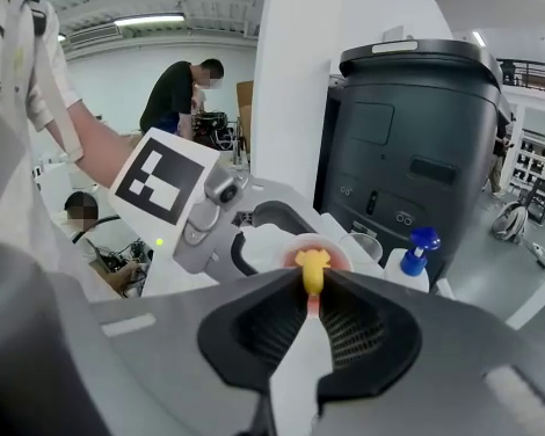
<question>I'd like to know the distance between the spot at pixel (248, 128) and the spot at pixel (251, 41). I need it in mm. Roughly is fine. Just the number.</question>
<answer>2635</answer>
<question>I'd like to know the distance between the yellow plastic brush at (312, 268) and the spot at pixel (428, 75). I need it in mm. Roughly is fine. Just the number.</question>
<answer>516</answer>
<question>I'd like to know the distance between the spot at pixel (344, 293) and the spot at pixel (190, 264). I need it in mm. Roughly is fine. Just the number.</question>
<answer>126</answer>
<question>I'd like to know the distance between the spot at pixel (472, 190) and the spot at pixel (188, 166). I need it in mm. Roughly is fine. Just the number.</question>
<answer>569</answer>
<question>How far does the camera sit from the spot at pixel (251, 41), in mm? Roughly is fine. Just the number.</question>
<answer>2374</answer>
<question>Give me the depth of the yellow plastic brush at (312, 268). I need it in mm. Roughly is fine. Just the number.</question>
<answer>97</answer>
